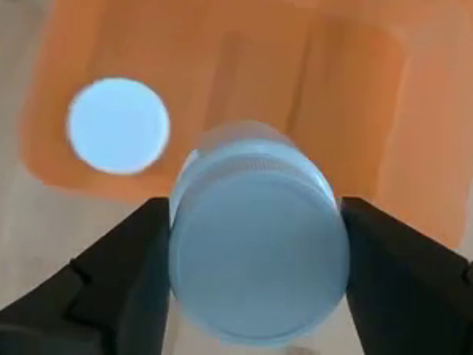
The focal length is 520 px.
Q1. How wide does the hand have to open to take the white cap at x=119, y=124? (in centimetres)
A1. 3.8

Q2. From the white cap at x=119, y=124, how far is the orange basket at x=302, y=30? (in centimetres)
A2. 13.0

